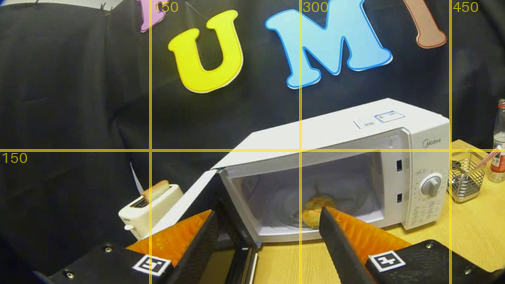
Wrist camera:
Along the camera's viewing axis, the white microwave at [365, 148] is 26.2 centimetres out.
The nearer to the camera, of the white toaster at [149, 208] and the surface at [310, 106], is the white toaster at [149, 208].
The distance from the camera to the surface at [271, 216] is 44.4 centimetres.
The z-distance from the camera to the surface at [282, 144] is 36.5 centimetres.
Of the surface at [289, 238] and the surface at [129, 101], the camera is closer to the surface at [289, 238].
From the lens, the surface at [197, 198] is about 26.9 centimetres away.
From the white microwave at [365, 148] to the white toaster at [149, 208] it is 49.1 centimetres.
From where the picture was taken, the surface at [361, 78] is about 54.3 centimetres away.
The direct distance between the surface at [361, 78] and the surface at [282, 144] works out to 39.9 centimetres.
